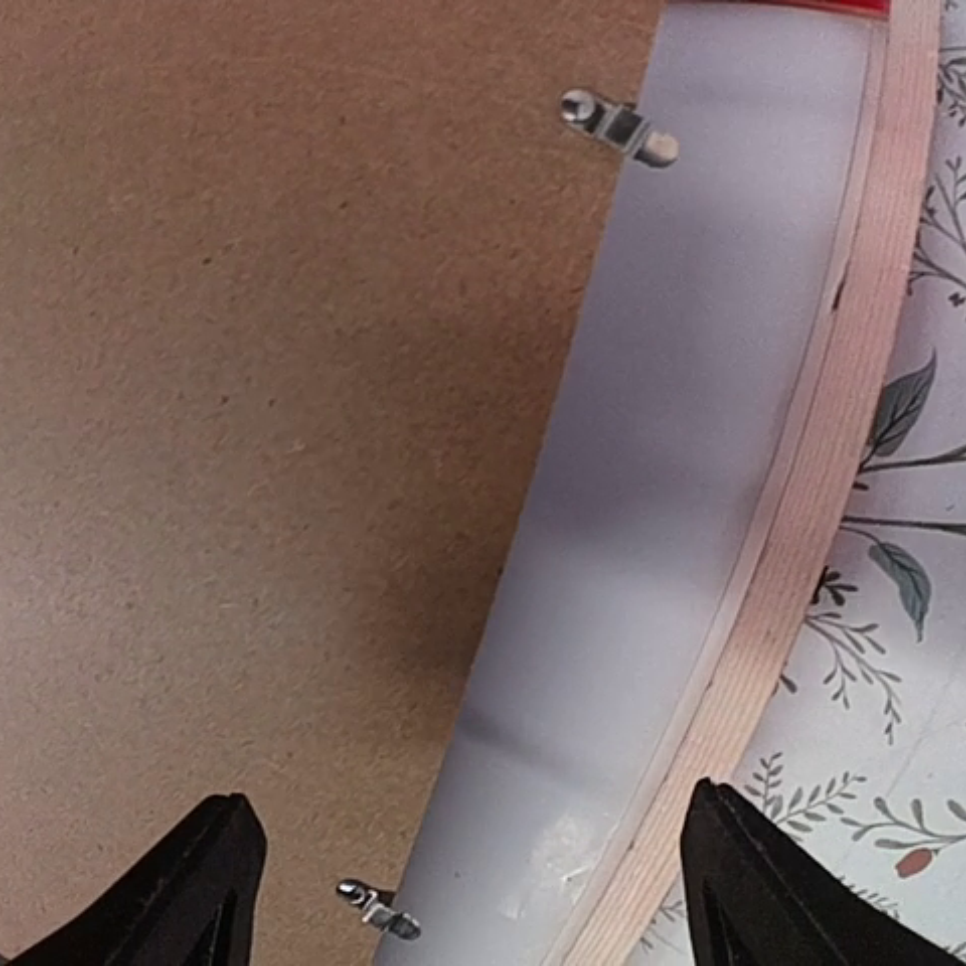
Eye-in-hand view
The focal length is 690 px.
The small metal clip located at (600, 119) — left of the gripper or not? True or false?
false
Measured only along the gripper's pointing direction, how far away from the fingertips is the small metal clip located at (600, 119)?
0.062 m
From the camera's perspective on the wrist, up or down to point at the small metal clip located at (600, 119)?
up
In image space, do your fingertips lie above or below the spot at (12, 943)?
above
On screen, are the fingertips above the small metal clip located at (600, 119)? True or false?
false
